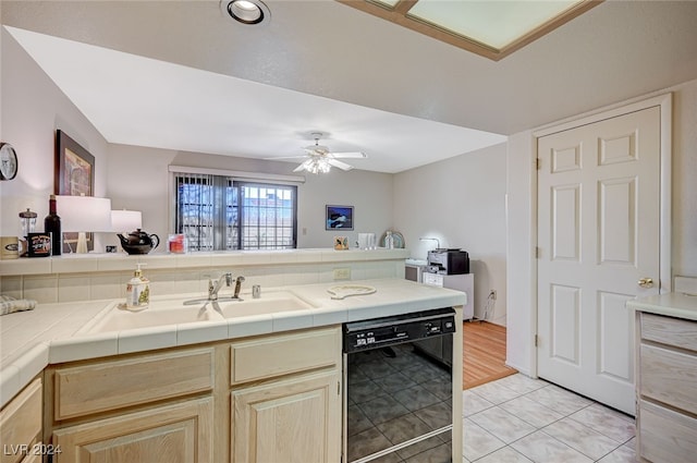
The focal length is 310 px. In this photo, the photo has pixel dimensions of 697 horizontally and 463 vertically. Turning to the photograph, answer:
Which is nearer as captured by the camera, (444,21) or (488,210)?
(444,21)

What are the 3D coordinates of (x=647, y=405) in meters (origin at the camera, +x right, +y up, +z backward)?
(1.54, -0.90, -1.58)

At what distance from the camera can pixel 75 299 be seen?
1462 mm

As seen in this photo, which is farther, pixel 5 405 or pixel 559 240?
pixel 559 240

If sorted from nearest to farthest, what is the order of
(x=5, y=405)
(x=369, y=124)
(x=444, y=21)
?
(x=5, y=405) → (x=444, y=21) → (x=369, y=124)

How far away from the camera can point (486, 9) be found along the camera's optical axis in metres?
1.28

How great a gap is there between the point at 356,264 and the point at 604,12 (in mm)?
1725

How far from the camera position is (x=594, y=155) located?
2268 millimetres

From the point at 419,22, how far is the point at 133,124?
11.4 feet

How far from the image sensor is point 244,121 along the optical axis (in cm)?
333

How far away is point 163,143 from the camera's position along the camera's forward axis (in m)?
4.25

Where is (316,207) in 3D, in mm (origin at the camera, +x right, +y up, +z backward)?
(-592, 441, -5672)

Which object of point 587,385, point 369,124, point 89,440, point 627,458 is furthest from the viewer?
point 369,124

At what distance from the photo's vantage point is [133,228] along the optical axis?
3.34 metres

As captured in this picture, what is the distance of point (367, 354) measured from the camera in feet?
4.69

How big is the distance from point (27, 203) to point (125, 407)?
1700 mm

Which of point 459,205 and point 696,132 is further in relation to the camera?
point 459,205

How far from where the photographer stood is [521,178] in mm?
2730

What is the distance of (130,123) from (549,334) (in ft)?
15.3

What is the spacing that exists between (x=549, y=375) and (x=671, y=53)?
2.30 m

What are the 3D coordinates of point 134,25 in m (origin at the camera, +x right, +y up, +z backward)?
(-0.92, 0.88, -1.32)

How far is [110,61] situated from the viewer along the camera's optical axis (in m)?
2.12

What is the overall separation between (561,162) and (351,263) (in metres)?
1.89
